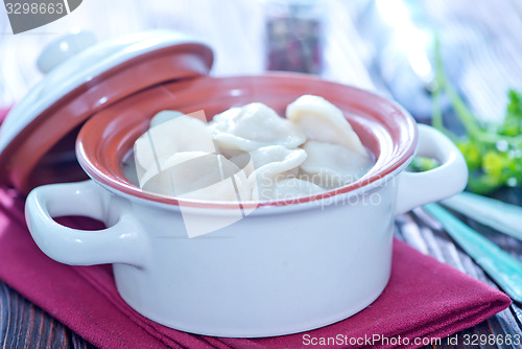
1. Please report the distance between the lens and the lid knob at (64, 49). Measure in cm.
46.3
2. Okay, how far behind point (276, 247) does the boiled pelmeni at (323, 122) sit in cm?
6.1
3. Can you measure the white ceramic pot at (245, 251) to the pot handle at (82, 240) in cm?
6.3
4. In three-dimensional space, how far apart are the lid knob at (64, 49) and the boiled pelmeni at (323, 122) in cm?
13.9
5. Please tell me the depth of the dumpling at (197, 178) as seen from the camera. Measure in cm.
37.7
